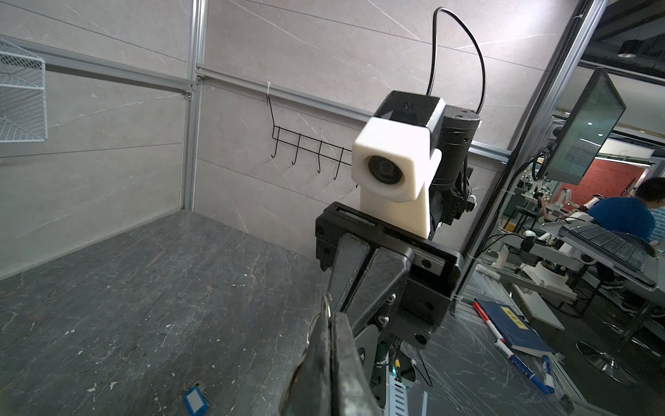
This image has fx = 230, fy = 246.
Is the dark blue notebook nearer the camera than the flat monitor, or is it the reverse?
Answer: The flat monitor is closer to the camera.
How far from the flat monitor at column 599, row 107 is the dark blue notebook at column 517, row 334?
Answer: The distance is about 60.4 centimetres.
